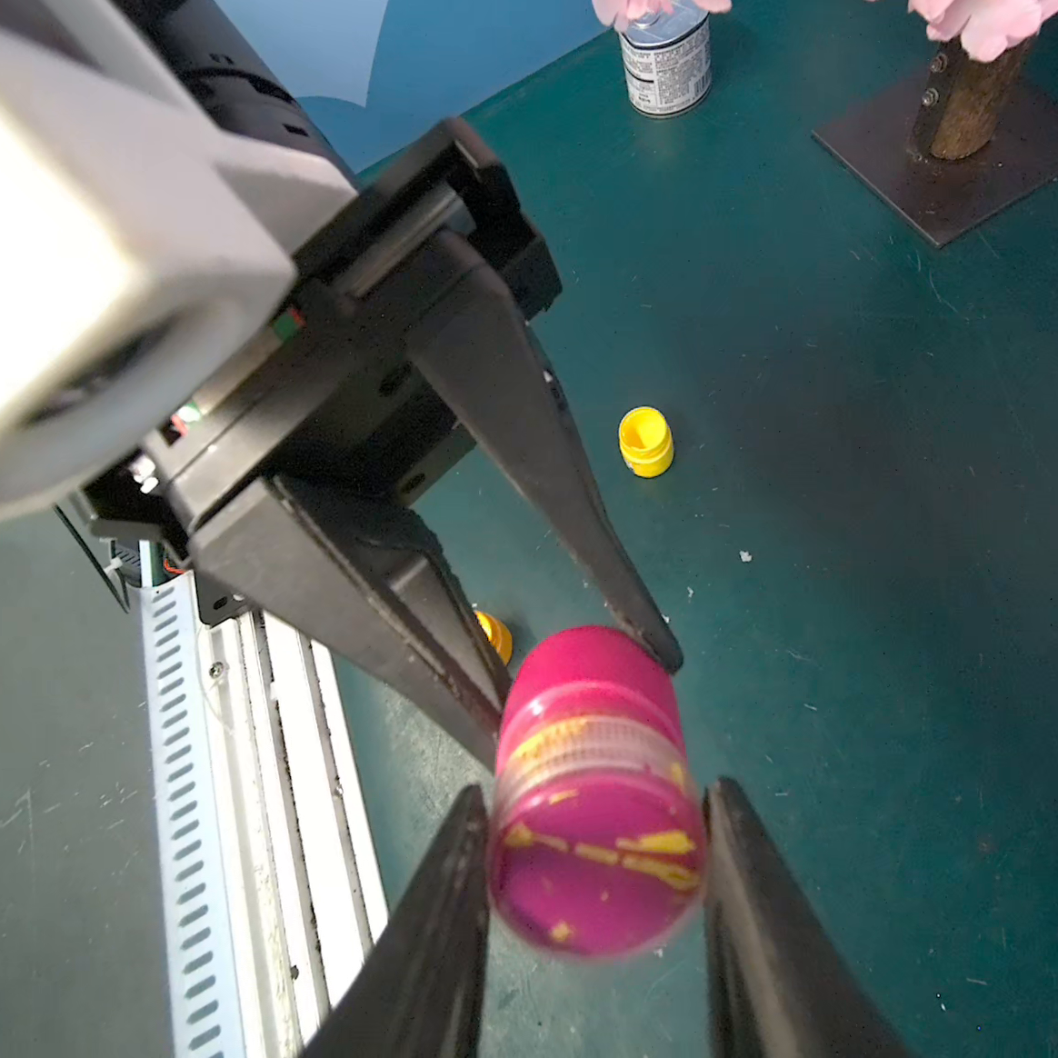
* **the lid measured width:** 29 mm
